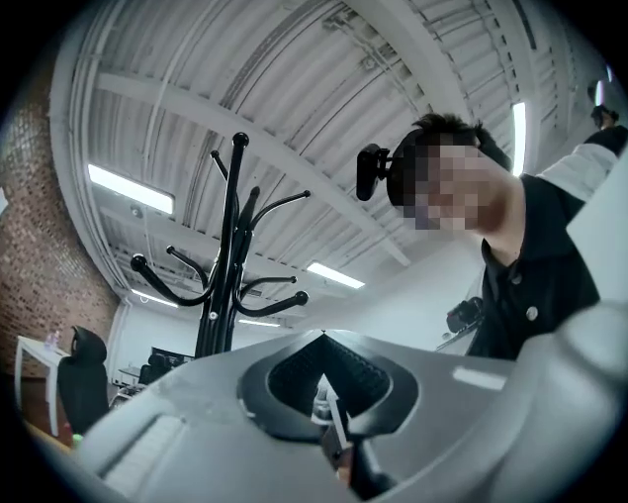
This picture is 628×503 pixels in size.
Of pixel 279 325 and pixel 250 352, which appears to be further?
pixel 279 325

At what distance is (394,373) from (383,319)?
344.3cm

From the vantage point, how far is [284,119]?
114.3cm

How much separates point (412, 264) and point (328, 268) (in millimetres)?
2011

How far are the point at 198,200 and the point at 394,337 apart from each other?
402.8 centimetres

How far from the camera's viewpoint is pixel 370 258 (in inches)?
120.29

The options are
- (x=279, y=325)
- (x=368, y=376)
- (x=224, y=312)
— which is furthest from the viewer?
(x=279, y=325)

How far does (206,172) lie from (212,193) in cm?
27.7

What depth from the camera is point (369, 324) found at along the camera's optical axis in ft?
9.959

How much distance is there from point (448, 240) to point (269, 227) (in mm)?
3321

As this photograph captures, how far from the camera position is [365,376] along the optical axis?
0.201 feet

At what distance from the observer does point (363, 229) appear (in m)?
1.962

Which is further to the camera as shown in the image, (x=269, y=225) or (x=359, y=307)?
(x=359, y=307)

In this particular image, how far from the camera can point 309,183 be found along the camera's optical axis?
1.428 m

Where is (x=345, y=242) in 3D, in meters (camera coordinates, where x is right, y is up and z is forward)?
(0.557, 0.167, 2.575)

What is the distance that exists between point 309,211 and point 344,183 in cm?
60.2

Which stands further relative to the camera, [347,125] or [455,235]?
[455,235]

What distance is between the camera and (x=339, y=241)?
2536mm

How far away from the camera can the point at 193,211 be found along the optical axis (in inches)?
67.99

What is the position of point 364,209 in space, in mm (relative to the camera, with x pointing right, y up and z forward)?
(730, 617, 2054)

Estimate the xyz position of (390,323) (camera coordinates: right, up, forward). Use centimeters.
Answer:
(157.9, -149.7, 269.0)

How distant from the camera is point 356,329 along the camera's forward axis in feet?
10.571

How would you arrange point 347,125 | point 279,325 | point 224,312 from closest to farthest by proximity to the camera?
point 224,312 < point 347,125 < point 279,325
